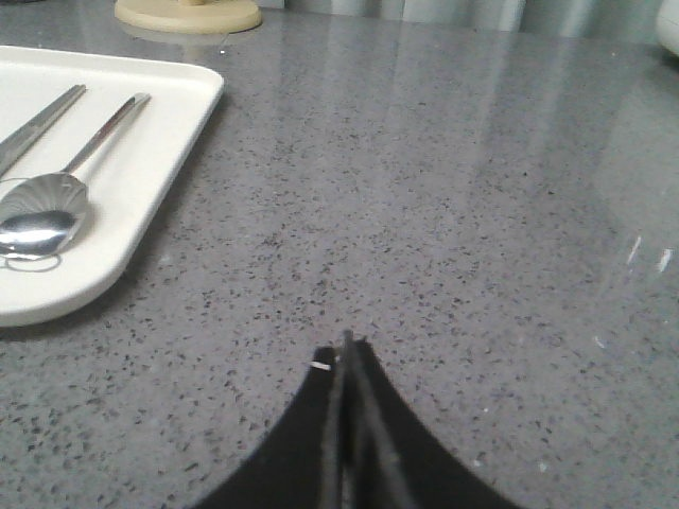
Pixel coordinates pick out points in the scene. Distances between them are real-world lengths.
> How long would a straight line from the spot at pixel (606, 453) to the spot at pixel (341, 157) be? No need to be exact.
208 millimetres
> Where along the depth axis is the spot at pixel (606, 453), counting from the camera? No need to be exact.
162 millimetres
> I want to know how far the spot at pixel (341, 157) is from the camera. No need to be exact.
315 millimetres
> depth from camera for the spot at pixel (88, 136)
No need to be exact.
303 millimetres
> If you stretched a string from the spot at pixel (621, 33) straight to the spot at pixel (35, 95), how long would it be? No need to be exact.
647 millimetres
